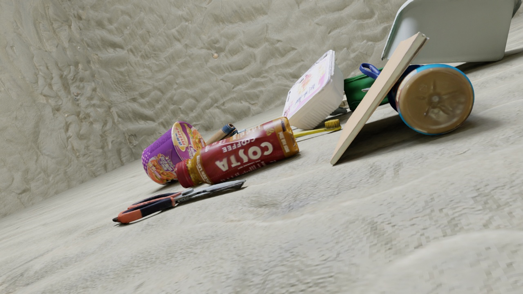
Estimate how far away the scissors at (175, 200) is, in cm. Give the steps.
Opposite edges: (113, 220), (244, 180)
Real size parallel to the image plane ≈ 17.9 cm
Size in pixels = sqrt((244 - 113)^2 + (220 - 180)^2) = 137 px
Focal length ≈ 370 px
Distance = focal length * real size / size in pixels = 370 * 17.9 / 137 = 48.3 cm
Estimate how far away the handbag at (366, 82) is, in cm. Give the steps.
Opposite edges: (348, 104), (387, 94)
Real size parallel to the image plane ≈ 8.2 cm
Size in pixels = sqrt((387 - 348)^2 + (104 - 94)^2) = 40 px
Distance = focal length * real size / size in pixels = 370 * 8.2 / 40 = 75.8 cm
